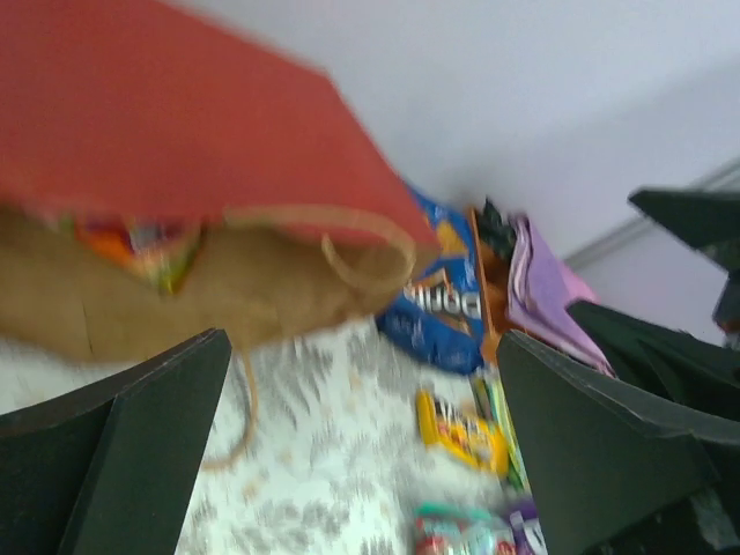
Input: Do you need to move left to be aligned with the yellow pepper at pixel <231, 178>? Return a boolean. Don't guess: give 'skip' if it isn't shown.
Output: skip
